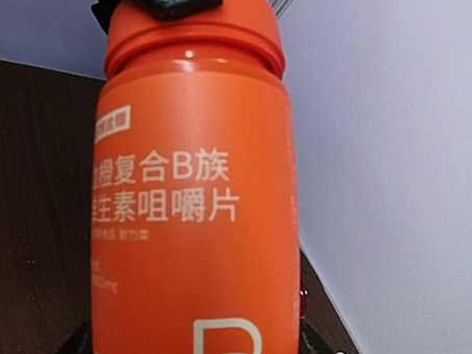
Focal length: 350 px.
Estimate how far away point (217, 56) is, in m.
0.076
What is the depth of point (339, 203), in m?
0.643
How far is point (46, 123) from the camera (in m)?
0.516
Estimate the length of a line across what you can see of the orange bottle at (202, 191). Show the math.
Actual size ≈ 4.6 cm
Endpoints: (93, 191), (295, 191)
Size in pixels = 295 - 93 = 202 px
